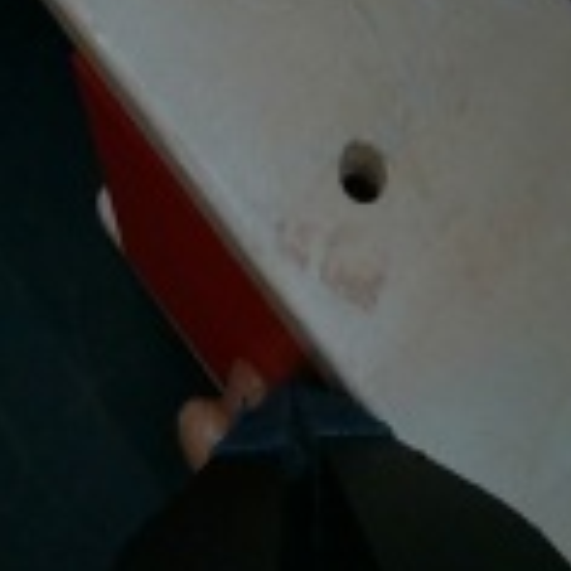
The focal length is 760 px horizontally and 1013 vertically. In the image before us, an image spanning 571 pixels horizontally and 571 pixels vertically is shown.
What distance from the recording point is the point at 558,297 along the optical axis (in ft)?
0.39

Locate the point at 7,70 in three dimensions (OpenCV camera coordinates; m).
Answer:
(-0.086, -0.050, 0.234)

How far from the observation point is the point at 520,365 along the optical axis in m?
0.12

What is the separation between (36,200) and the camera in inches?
8.83

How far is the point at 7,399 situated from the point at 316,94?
0.13m

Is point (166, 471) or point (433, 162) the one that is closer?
point (433, 162)

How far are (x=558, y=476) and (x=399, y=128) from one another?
0.155ft

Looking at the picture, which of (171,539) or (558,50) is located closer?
(171,539)

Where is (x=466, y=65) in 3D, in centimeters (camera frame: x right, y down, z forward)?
(3.0, -2.7, 12.8)

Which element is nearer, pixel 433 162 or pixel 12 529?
pixel 433 162

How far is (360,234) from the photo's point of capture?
119mm

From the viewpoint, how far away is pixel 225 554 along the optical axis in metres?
0.09

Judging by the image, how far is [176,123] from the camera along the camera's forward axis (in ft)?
0.40

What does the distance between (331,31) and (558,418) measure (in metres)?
0.06

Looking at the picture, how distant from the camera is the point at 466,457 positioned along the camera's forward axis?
11.3cm

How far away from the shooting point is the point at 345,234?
0.391ft

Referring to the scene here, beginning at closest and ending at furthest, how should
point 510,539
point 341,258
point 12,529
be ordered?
point 510,539
point 341,258
point 12,529

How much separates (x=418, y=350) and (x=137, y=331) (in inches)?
4.63

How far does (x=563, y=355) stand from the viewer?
11.7 centimetres

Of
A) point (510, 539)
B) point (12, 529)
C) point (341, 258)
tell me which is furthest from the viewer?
point (12, 529)

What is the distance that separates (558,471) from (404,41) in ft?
0.19

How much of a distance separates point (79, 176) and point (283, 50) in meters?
0.12

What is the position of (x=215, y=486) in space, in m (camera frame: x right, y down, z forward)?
(-0.009, 0.020, 0.100)
